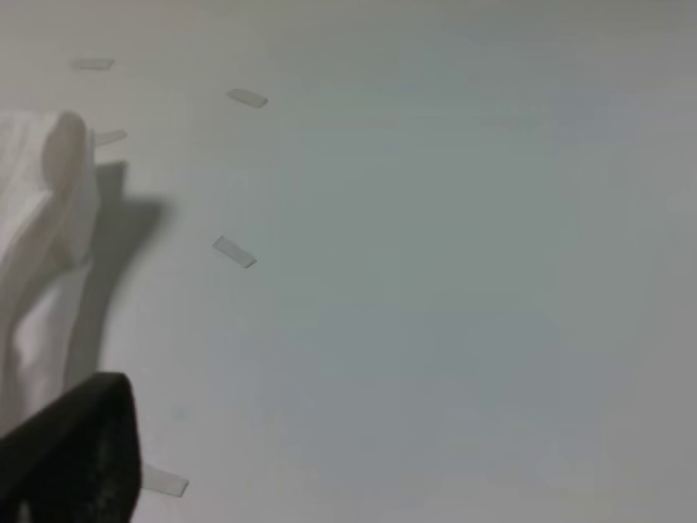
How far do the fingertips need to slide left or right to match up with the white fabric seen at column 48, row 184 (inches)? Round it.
left: 8 inches
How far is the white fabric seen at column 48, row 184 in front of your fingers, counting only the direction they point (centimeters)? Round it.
about 31 centimeters
